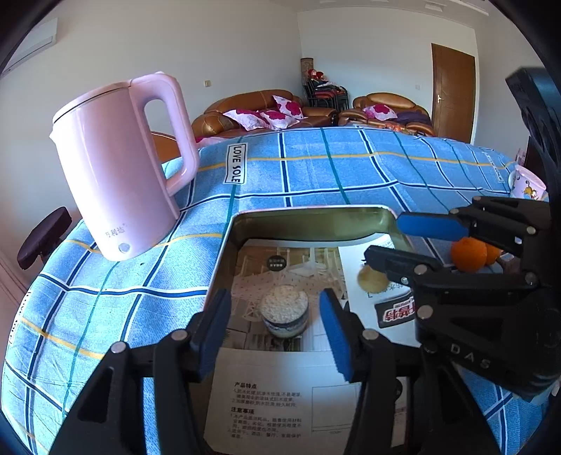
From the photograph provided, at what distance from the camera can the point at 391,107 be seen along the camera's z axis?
2.659 meters

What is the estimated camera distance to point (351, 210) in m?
0.186

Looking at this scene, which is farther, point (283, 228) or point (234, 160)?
point (234, 160)

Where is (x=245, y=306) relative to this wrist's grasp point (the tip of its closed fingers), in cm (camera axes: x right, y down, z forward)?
(-2.4, 2.1, 4.1)

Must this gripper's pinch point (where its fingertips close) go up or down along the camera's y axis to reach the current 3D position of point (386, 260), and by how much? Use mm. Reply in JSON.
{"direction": "up", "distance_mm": 22}

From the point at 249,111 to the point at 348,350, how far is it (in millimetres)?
2536

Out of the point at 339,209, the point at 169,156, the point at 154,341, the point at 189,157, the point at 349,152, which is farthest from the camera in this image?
the point at 169,156

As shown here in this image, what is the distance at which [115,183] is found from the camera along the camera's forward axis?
0.191 metres

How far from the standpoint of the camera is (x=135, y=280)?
197 millimetres

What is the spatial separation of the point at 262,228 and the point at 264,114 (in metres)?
2.476

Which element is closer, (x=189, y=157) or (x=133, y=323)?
(x=133, y=323)

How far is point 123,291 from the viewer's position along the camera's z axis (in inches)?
7.42

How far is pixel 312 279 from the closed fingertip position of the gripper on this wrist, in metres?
0.064

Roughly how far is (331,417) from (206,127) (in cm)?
241.3

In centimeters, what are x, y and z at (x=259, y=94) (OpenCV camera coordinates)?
(-19.7, -201.9, 248.1)

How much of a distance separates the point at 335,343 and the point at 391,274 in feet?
0.182

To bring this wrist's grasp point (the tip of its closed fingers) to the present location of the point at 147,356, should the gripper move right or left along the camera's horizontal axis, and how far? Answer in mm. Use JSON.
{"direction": "left", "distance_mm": 52}

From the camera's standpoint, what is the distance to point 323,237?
213 mm

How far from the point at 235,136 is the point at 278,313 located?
6.640ft

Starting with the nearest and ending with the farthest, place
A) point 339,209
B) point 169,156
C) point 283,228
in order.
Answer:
point 339,209 → point 283,228 → point 169,156

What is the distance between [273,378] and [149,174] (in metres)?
0.257

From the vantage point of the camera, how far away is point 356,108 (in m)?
2.891

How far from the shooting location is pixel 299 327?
0.446 feet

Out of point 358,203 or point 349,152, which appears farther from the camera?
point 349,152

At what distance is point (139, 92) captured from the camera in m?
0.167

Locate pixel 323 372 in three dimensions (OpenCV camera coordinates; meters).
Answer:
(0.033, 0.091, 0.123)

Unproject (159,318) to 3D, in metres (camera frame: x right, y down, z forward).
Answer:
(-0.102, 0.070, 0.162)
